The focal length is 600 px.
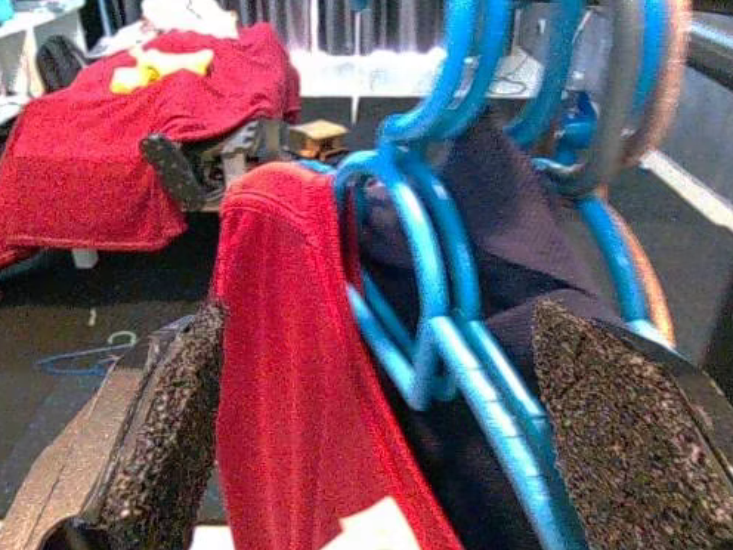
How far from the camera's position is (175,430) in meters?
0.077

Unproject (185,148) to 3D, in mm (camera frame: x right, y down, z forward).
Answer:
(-365, -255, 1191)

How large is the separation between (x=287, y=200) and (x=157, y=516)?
0.117m

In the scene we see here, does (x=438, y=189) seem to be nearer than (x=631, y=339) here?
No

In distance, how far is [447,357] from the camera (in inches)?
5.08

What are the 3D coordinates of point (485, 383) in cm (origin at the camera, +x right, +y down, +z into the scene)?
(2.3, 2.1, 11.6)

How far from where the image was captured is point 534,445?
107 mm

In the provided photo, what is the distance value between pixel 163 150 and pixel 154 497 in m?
1.153

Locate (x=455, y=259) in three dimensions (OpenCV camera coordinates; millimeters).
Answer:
(22, -4, 153)

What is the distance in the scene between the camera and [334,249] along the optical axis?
0.182 meters

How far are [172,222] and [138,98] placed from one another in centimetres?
28.7

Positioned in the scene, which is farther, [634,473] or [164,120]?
[164,120]

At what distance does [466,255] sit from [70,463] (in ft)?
0.353

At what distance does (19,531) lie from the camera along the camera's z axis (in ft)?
0.215

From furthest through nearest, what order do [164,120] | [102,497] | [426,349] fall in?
[164,120] > [426,349] > [102,497]

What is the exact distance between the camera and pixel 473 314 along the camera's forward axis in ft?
0.477

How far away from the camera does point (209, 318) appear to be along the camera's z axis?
0.331ft

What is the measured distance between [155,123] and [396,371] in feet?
3.891

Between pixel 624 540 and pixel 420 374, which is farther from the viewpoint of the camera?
pixel 420 374

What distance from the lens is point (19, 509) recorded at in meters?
0.068

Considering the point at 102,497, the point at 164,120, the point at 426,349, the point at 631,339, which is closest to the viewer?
the point at 102,497

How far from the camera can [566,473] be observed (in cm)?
9.9
